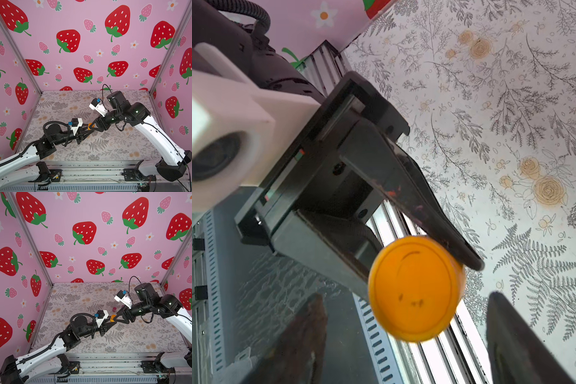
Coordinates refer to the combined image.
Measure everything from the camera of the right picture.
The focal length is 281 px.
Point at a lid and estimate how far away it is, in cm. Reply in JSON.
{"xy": [415, 288], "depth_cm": 10.0}
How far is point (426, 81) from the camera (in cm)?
54.4
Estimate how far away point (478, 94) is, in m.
0.486
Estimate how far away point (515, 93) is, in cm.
45.5
